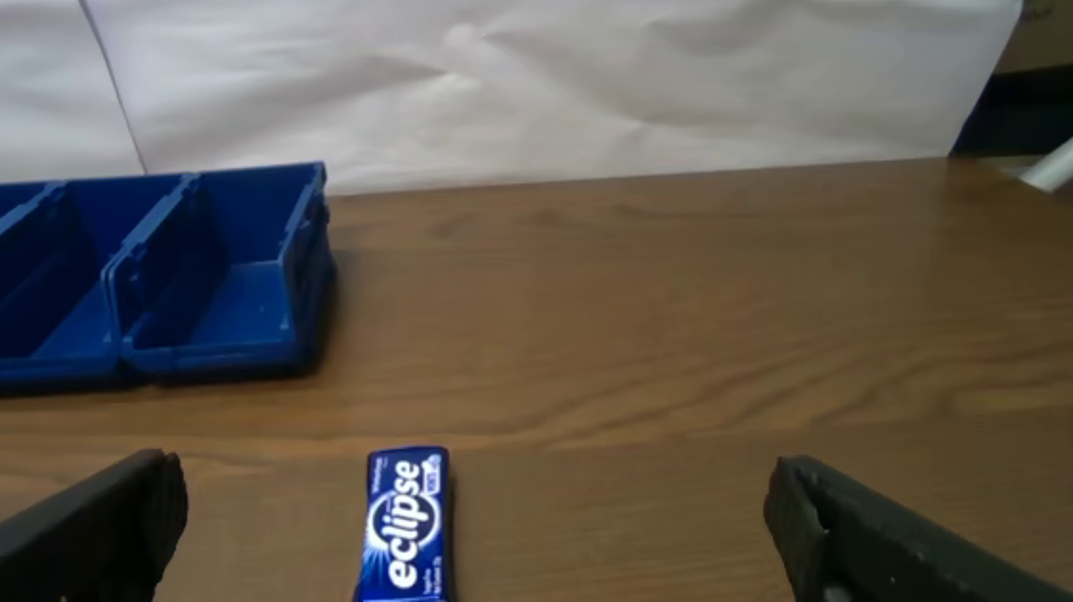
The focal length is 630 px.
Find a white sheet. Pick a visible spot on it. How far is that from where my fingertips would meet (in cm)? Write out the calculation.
Where the fingertips would meet: pixel (489, 450), depth ≈ 9.8 cm
White sheet: pixel (505, 48), depth ≈ 54.2 cm
Forward = object depth − fingertip depth = 54.2 − 9.8 = 44.4 cm
Right of the fingertips ≈ 1.7 cm
Down from the fingertips ≈ -21.7 cm
Straight-line distance = √(forward² + right² + down²) = √(44.4² + 1.7² + (-21.7)²) = 49.4 cm
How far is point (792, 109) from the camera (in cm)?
58.0
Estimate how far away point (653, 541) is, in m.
0.269
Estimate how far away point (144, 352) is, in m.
0.348
